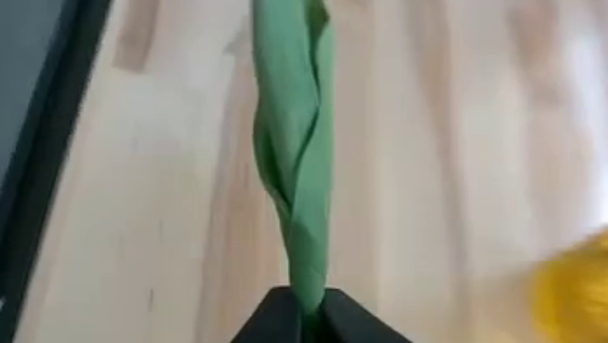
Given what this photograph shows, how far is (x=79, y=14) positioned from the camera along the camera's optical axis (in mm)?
262

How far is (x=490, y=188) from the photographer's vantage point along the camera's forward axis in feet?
0.97

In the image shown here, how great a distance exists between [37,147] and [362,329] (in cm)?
18.4

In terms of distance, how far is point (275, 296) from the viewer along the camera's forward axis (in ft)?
0.32

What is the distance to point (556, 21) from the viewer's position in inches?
15.16

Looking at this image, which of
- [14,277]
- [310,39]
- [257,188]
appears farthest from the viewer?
[257,188]

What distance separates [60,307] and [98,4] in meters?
0.15

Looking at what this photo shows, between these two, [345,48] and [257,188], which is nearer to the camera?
[257,188]

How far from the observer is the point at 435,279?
0.848 feet

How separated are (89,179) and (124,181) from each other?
0.01 m

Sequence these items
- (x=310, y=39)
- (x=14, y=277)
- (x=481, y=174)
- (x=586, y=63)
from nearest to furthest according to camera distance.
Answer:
(x=310, y=39)
(x=14, y=277)
(x=481, y=174)
(x=586, y=63)

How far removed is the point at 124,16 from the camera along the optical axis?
27.3 centimetres

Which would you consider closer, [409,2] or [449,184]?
[449,184]

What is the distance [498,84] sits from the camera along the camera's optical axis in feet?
1.10

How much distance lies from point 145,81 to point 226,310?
0.11m

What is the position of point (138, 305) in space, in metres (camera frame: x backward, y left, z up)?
(-0.208, 0.063, -0.051)

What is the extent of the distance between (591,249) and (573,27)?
0.618 feet

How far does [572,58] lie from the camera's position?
0.37 metres

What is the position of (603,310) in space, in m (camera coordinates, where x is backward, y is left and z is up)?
(-0.236, -0.122, -0.057)

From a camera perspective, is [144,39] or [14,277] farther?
[144,39]

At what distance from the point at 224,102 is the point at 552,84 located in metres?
0.20

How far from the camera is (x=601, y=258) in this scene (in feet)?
0.81

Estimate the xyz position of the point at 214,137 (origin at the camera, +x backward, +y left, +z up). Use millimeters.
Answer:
(-255, 41, 15)
